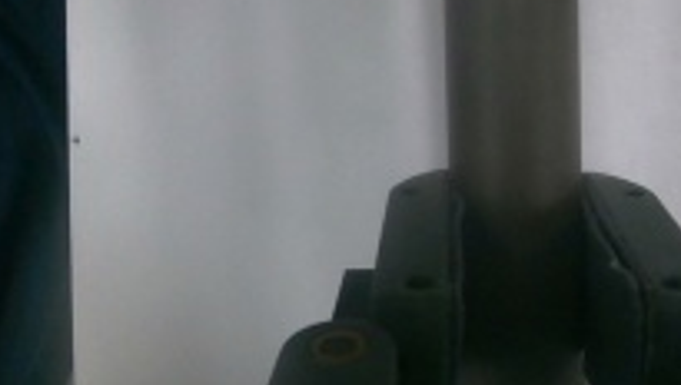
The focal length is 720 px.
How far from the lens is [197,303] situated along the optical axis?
0.609 ft

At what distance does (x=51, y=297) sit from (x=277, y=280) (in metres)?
0.152

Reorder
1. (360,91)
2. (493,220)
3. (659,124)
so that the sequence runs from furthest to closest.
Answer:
(360,91), (659,124), (493,220)

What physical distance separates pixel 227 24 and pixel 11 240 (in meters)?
0.151

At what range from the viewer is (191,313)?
186mm

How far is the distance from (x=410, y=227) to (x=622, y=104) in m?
0.090

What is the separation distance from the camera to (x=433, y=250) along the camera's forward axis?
0.260 feet

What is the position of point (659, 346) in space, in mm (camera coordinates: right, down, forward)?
(31, 15, 67)

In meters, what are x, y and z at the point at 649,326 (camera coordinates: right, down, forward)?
(0.030, 0.013, 0.067)

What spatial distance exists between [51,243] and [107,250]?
4.42 inches

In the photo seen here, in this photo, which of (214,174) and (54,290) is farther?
(54,290)

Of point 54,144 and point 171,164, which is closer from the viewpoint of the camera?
point 171,164

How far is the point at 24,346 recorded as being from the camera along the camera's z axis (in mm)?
296

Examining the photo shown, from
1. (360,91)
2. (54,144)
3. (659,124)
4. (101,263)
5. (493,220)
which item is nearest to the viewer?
(493,220)

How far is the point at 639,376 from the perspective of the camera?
0.225ft

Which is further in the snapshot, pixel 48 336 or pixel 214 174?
pixel 48 336

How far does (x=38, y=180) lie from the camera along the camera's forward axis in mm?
289

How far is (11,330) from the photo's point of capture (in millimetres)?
294

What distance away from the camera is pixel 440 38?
167 millimetres

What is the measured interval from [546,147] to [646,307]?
0.023m

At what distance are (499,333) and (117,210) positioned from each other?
0.130 metres

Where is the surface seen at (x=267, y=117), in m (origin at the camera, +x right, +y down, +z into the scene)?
(-0.017, -0.018, 0.181)

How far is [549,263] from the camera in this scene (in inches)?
3.36
